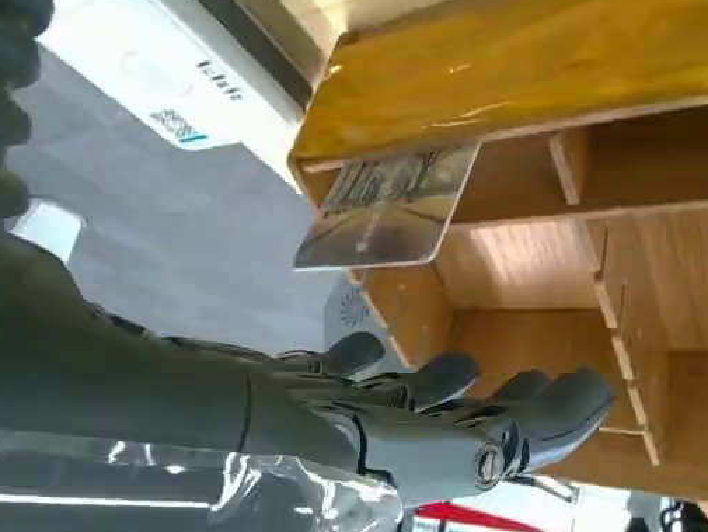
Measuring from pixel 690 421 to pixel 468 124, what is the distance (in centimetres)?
15.7

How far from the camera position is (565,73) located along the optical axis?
0.159 metres

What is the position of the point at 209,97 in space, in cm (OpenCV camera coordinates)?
(-6.1, -7.3, 26.7)

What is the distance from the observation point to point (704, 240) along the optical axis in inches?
8.12

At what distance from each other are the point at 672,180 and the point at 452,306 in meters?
0.153

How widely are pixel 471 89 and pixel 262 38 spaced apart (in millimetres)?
110

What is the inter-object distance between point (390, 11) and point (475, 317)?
14.6cm

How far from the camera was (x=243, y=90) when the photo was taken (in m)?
0.255

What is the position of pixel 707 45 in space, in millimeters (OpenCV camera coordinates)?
(85, -53, 134)

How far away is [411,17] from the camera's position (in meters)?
0.220

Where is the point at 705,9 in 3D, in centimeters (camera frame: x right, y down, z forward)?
(8.8, -6.4, 13.9)

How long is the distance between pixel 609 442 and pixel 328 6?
21.1cm

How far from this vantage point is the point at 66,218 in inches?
112.79

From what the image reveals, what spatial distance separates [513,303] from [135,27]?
19.5cm

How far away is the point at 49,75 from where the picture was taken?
6.090ft

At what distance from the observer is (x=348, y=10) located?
230 millimetres

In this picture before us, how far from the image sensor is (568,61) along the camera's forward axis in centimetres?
16.0

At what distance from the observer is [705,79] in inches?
5.14
